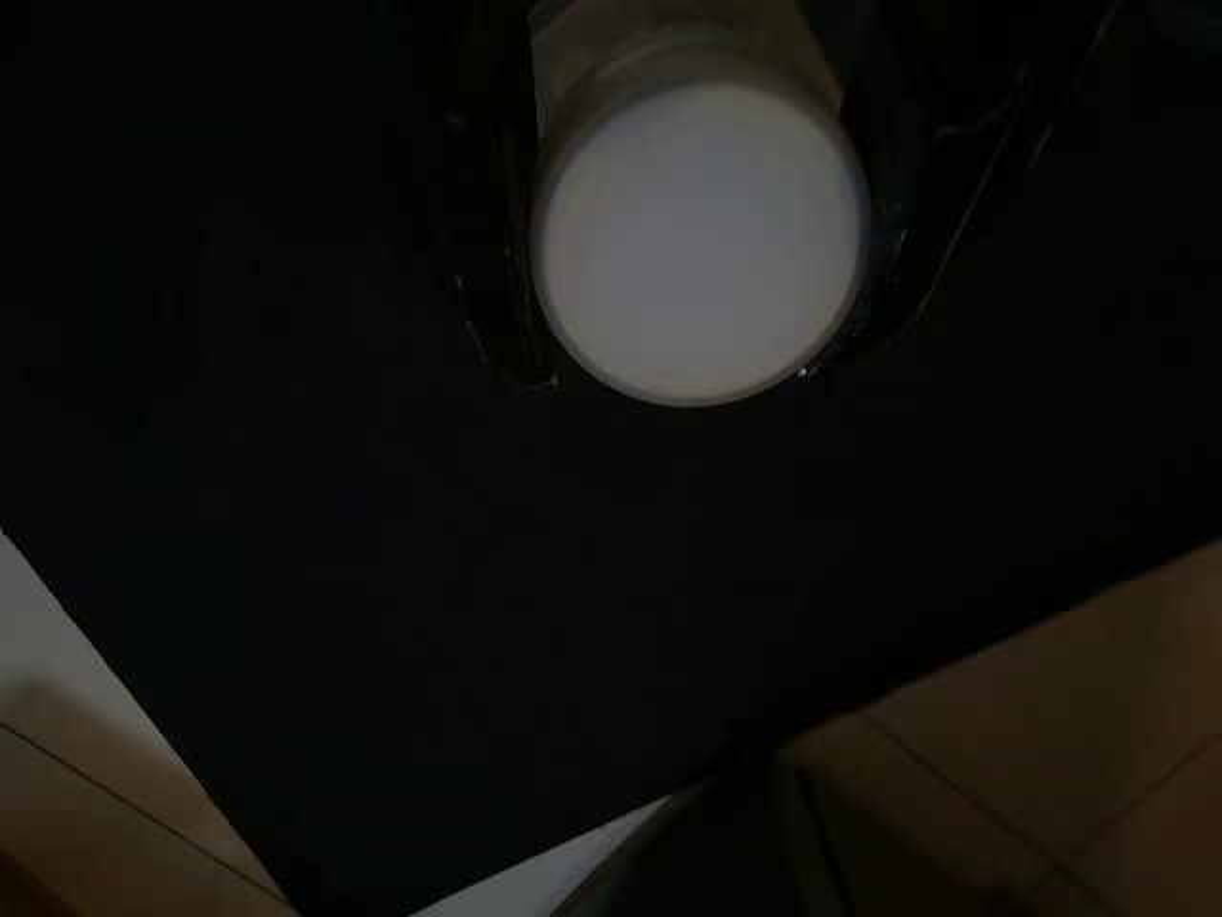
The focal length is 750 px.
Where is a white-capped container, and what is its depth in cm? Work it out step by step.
Pixel: (697, 237)
Edges: (533, 203), (869, 203)
Span in the image = 869 - 533 = 336 px
Physical span ≈ 3.3 cm
Depth = focal length * physical span / span in the image = 750 * 3.3 / 336 = 7.4 cm
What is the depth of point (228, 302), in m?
0.659
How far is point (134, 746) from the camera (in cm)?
79.7
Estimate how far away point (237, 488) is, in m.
0.702
